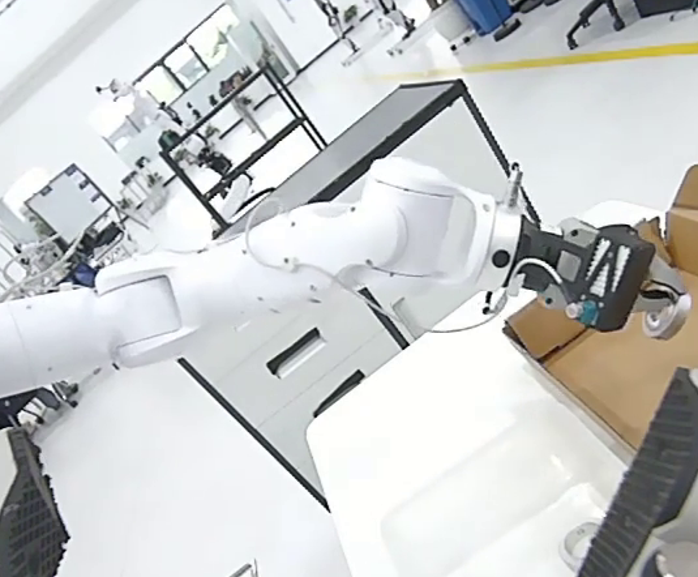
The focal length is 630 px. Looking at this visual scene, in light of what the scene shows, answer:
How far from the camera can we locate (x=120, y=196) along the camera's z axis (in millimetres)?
5940

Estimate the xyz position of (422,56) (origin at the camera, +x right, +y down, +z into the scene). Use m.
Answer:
(0.529, -1.798, 5.272)

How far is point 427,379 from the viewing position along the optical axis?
884mm

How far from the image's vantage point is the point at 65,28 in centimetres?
590.4

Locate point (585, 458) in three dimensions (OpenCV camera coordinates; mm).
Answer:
(226, 167, 596)

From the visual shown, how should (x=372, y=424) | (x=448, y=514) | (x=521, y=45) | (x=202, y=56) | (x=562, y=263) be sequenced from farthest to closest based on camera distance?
(x=202, y=56) > (x=521, y=45) > (x=372, y=424) > (x=448, y=514) > (x=562, y=263)

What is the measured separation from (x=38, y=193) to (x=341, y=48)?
293.3cm

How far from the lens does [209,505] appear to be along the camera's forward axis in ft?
8.06

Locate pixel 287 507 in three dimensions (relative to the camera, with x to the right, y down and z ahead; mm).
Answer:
(-238, 755, 2102)

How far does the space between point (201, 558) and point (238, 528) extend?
179mm

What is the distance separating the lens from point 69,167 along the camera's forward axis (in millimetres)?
5834

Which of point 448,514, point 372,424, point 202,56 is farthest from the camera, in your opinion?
point 202,56

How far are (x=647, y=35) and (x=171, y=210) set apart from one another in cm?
401.7

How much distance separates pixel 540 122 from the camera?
3.59 metres

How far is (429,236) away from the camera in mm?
520

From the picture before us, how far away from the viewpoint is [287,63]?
6139 millimetres

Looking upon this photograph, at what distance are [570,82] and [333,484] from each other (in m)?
3.48

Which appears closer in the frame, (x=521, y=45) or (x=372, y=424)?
(x=372, y=424)

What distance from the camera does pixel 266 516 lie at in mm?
2145

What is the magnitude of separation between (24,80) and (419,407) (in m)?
6.23

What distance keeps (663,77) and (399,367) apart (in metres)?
2.76

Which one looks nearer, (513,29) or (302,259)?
(302,259)

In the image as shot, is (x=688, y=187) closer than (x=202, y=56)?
Yes
